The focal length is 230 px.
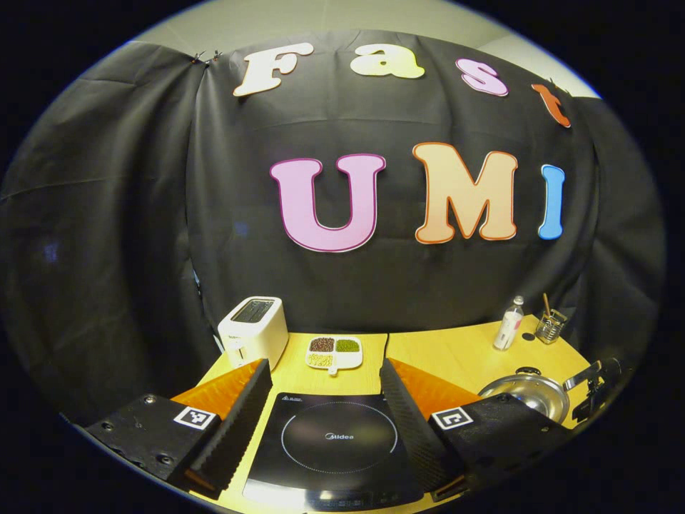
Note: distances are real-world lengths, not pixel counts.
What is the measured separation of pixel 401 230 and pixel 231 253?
1.635 feet

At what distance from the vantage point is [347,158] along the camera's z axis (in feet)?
1.752

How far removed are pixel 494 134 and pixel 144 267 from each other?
1128mm

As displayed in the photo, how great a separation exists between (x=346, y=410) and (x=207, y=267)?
62.0cm

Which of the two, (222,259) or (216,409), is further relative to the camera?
(222,259)

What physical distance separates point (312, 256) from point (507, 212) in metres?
0.588

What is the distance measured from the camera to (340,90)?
1.581ft

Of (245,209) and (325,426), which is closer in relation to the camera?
(325,426)

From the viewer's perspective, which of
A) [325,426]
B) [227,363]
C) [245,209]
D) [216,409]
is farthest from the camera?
[245,209]

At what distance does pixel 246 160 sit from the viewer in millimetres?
557

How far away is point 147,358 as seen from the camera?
1.463ft

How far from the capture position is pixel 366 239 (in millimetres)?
594

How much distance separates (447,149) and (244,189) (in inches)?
22.42

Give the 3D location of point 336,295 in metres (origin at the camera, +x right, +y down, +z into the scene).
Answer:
(-0.017, 0.125, 0.648)

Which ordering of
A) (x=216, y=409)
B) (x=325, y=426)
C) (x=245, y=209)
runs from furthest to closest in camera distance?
(x=245, y=209) → (x=325, y=426) → (x=216, y=409)

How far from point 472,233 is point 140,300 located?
98.0 centimetres

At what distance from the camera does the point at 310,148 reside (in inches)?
21.18

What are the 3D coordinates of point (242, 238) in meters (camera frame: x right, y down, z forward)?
(-0.293, -0.064, 0.620)

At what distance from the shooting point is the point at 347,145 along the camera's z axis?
1.735 ft

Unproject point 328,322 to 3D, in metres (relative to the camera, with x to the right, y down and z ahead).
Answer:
(-0.041, 0.229, 0.676)

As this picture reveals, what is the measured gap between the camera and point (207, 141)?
542 millimetres

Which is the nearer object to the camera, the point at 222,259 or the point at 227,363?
the point at 227,363

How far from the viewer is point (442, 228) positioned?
555 millimetres
